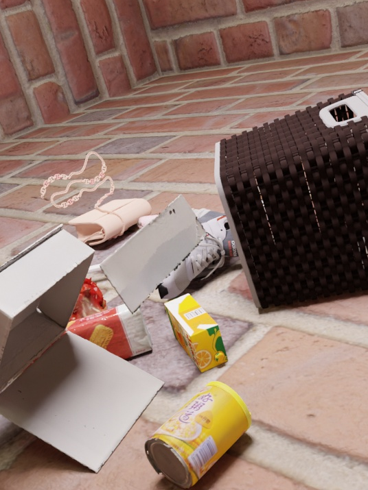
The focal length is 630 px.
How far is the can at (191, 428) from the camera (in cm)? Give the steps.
Edges: (158, 473), (238, 394)
Real size: about 12.0 cm
Size in pixels = sqrt((238 - 158)^2 + (473 - 394)^2) = 112 px
Depth = focal length * real size / size in pixels = 630 * 12.0 / 112 = 67.5 cm
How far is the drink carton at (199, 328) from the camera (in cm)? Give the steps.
Edges: (181, 295), (212, 368)
Real size: about 11.0 cm
Size in pixels = sqrt((212 - 181)^2 + (368 - 295)^2) = 79 px
Depth = focal length * real size / size in pixels = 630 * 11.0 / 79 = 87.7 cm
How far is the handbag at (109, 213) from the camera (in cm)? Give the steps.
Edges: (59, 173), (118, 236)
Real size: about 18.7 cm
Size in pixels = sqrt((118 - 59)^2 + (236 - 173)^2) = 86 px
Depth = focal length * real size / size in pixels = 630 * 18.7 / 86 = 137.0 cm
